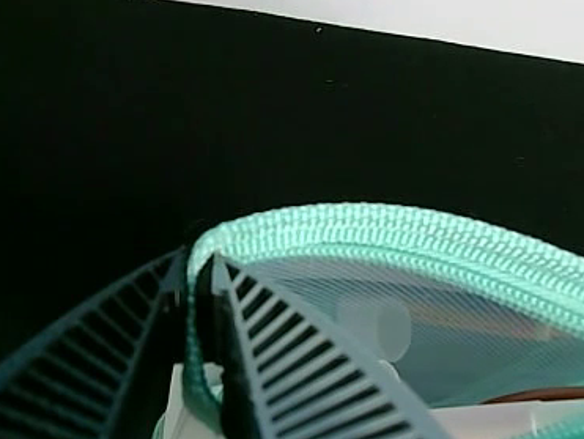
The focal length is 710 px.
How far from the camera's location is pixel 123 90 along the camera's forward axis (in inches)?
9.95

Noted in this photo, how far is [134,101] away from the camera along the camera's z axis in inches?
9.99

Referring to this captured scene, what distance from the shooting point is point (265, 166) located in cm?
26.5

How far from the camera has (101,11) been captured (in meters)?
0.25

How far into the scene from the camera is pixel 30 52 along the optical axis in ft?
0.81

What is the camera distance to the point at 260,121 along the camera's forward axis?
0.864ft

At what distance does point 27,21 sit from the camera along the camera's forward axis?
24.5 centimetres

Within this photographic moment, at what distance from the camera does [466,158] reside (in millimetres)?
280
